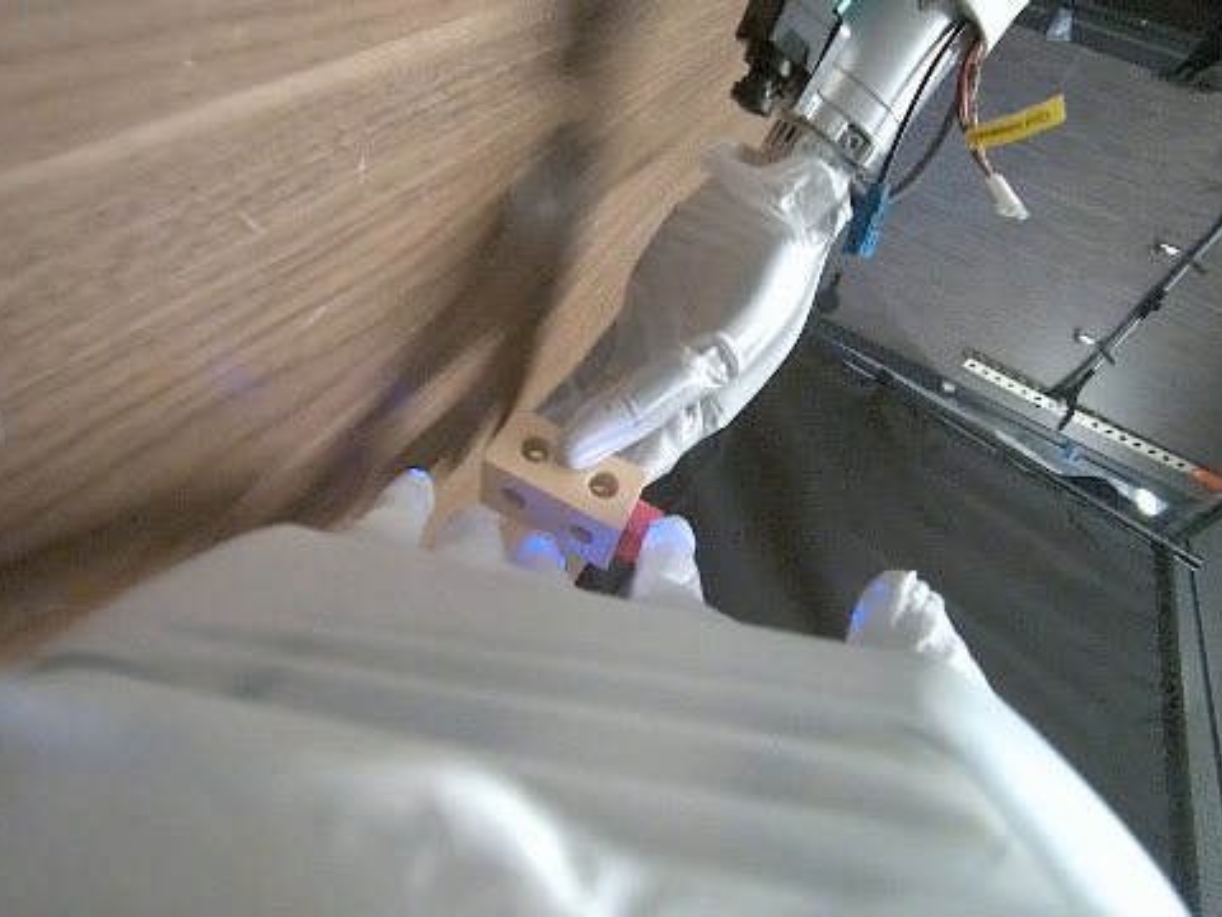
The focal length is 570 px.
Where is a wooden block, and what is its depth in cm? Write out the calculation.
Pixel: (574, 505)
Opposite edges: (487, 448), (625, 521)
Apparent size = √((625 − 487)² + (521 − 448)²) = 156 px
Physical size ≈ 6.2 cm
Depth = focal length × physical size / apparent size = 570 × 6.2 / 156 = 22.7 cm
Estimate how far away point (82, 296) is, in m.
0.13
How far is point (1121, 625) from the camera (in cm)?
88.4
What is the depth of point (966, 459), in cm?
103.4
